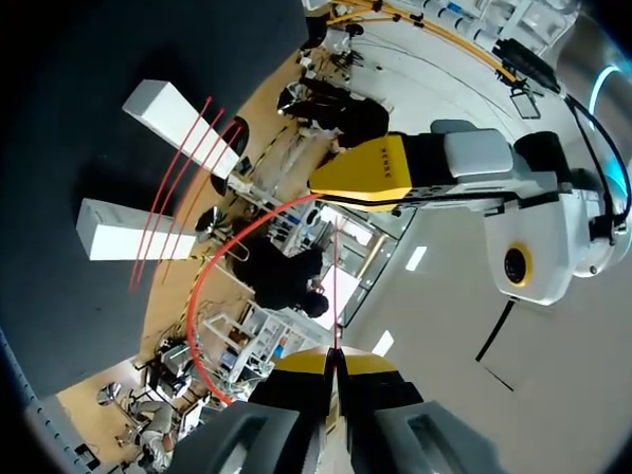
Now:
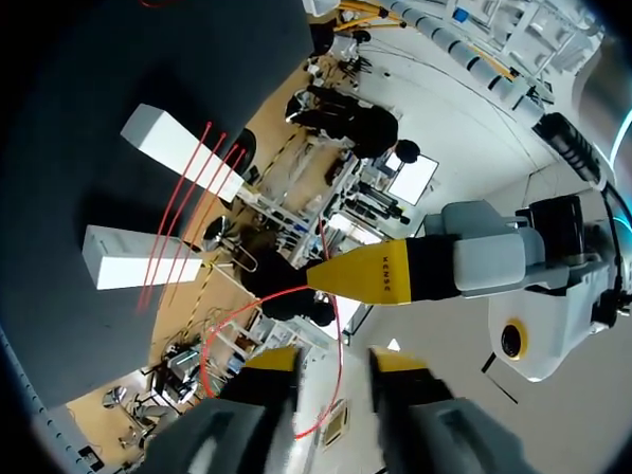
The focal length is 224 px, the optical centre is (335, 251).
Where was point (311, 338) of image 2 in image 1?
[304, 330]
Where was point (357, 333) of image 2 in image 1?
[349, 326]
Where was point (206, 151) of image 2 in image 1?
[205, 125]
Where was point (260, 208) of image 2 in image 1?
[252, 199]
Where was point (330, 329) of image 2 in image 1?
[323, 321]
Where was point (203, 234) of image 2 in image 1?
[195, 224]
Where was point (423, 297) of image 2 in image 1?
[423, 184]
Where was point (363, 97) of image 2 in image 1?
[355, 90]
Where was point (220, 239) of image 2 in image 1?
[212, 230]
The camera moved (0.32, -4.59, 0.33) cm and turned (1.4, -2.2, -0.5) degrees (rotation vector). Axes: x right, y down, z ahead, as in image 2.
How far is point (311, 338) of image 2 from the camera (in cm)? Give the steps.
Match in image 1: (304, 330)
Lens distortion: small
With the camera's turn undone = (304, 330) rotated by (-1.4, 2.2, 0.5) degrees = (312, 336)
Disparity in y = 336 - 338 = -2 px, too small to triangulate
Estimated depth ~ 466.8 cm
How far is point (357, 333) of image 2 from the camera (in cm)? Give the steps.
Match in image 1: (349, 326)
Lens distortion: small
With the camera's turn undone = (349, 326) rotated by (-1.4, 2.2, 0.5) degrees = (357, 333)
Disparity in x = 357 - 357 = 0 px, too small to triangulate
Estimated depth ~ 576.8 cm
